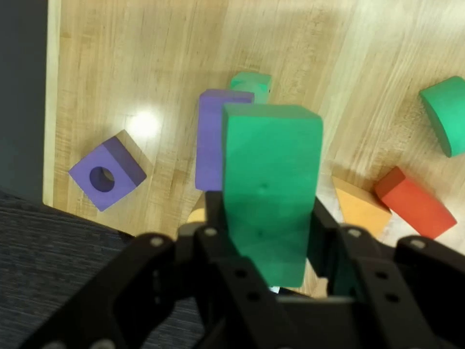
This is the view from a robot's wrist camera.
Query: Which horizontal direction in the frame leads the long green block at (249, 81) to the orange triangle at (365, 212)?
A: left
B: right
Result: B: right
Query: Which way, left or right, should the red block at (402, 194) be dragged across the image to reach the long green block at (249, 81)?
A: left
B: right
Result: A: left
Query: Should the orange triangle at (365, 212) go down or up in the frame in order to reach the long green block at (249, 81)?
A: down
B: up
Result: B: up
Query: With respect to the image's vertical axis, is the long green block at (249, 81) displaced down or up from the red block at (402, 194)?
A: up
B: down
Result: A: up
